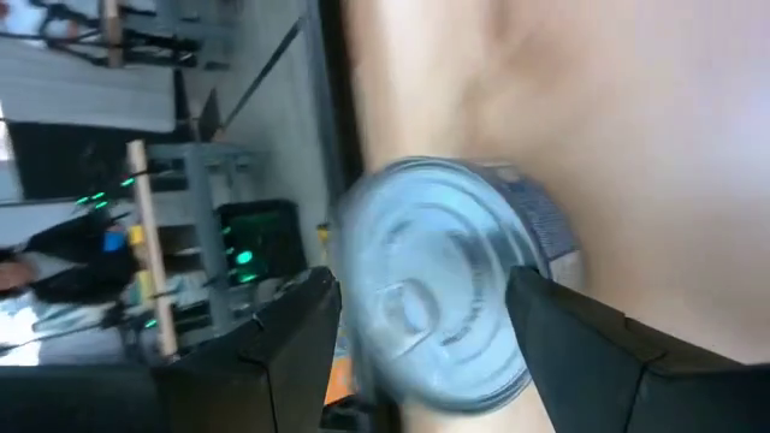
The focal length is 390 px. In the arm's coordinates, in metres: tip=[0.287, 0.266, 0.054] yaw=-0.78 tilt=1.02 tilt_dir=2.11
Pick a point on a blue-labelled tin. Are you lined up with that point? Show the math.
Blue-labelled tin: at (433, 302)
Going straight down, the gripper lands at: (466, 279)
Error right in the image ≈ -0.011 m
Error up in the image ≈ -0.010 m
Image right, in the arm's axes = (cos(yaw), sin(yaw)) = (cos(-0.78), sin(-0.78)) = (0.711, -0.703)
Image up, in the arm's axes = (-sin(yaw), cos(yaw)) = (0.703, 0.711)
Move = error right · image right + error up · image up = -0.011 · (0.711, -0.703) + (-0.010) · (0.703, 0.711) = (-0.015, 0.001) m
Goal = tip + move = (0.287, 0.266) + (-0.015, 0.001) = (0.272, 0.267) m
Distance to move = √((-0.015)² + 0.001²) = 0.015 m
Lined up (within 0.02 m)? 0.015 < 0.02, so yes
